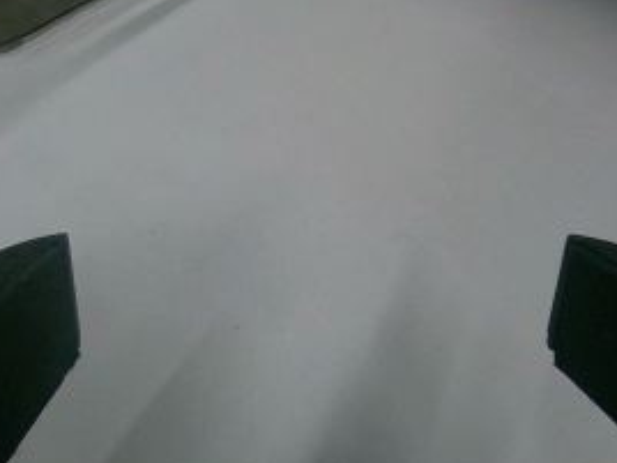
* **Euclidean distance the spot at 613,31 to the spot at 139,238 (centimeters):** 28.1
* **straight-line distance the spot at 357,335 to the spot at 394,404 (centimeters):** 2.0
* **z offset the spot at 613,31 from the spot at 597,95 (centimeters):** 4.3
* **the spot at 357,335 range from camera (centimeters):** 14.2
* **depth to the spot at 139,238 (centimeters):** 14.7
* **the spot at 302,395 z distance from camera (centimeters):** 12.9
